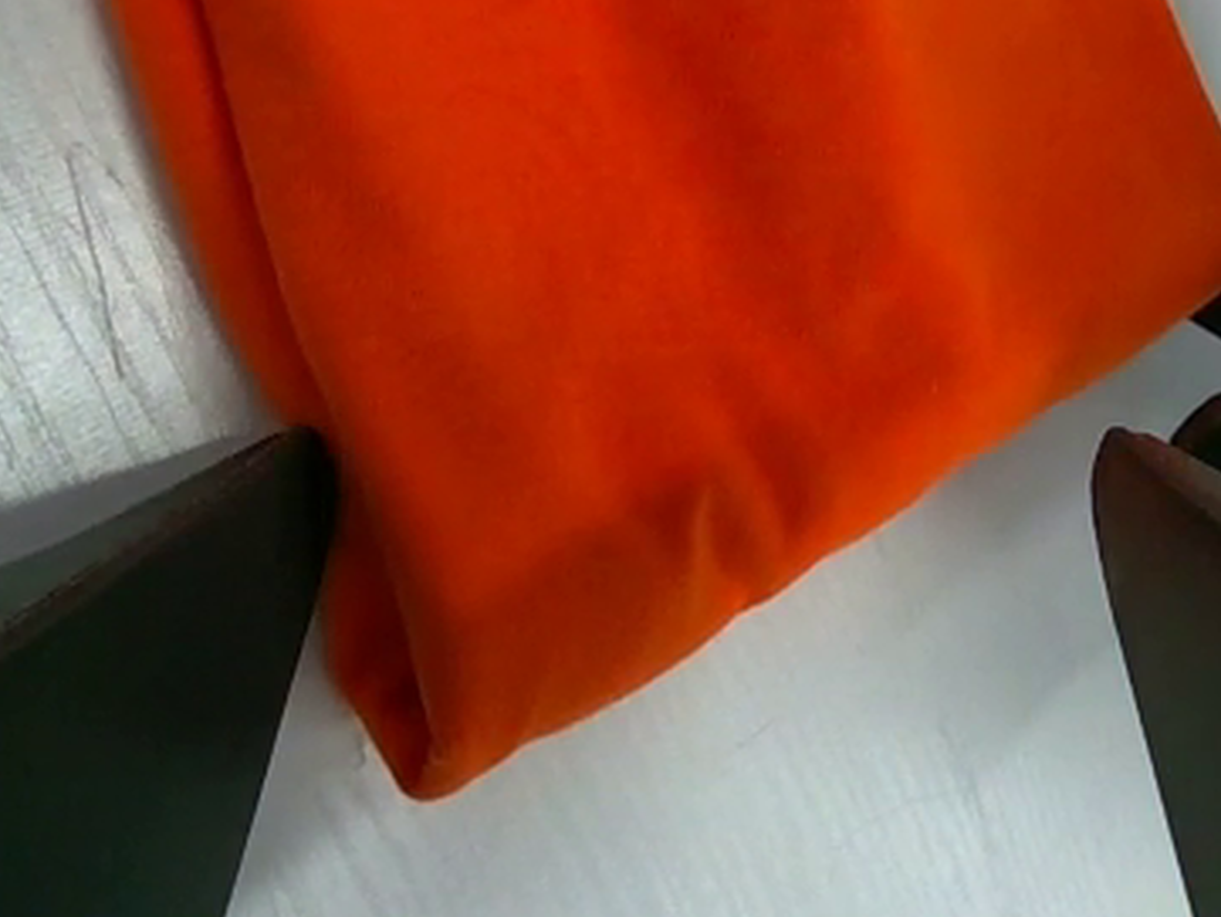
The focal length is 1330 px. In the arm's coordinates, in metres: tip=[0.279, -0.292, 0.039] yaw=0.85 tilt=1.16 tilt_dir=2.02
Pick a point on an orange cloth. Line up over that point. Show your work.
Orange cloth: at (664, 72)
Going straight down, the gripper lands at: (623, 465)
Gap right in the picture ~ 0.008 m
Gap up in the picture ~ 0.051 m
Picture right, in the arm's axes = (cos(yaw), sin(yaw)) = (cos(0.85), sin(0.85)) = (0.660, 0.751)
Picture up, in the arm's axes = (-sin(yaw), cos(yaw)) = (-0.751, 0.660)
Move = gap right * picture right + gap up * picture up = 0.008 * (0.660, 0.751) + 0.051 * (-0.751, 0.660) = (-0.033, 0.040) m
New position = tip + move = (0.279, -0.292) + (-0.033, 0.040) = (0.246, -0.252) m
Distance to move = sqrt((-0.033)**2 + 0.040**2) = 0.052 m
Lined up to begin with (within 0.02 m)? 0.052 >= 0.02, so no
